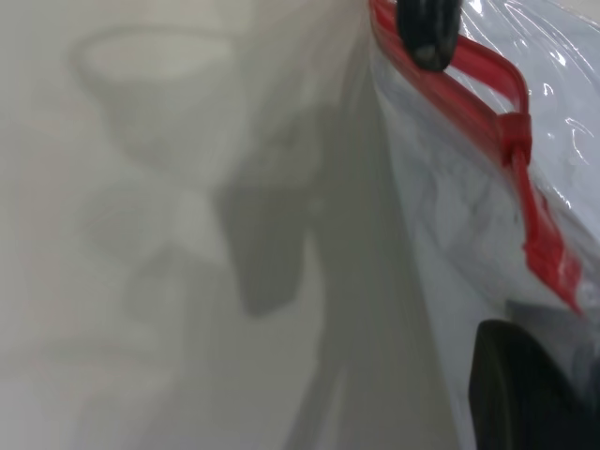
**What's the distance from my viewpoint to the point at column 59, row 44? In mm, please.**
about 254 mm

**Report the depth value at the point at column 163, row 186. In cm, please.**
about 22.6 cm

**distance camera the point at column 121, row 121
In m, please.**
about 0.239 m

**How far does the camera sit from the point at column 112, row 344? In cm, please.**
about 18.9 cm

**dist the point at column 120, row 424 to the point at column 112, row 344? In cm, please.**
about 2.6 cm

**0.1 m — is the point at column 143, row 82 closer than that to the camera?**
no

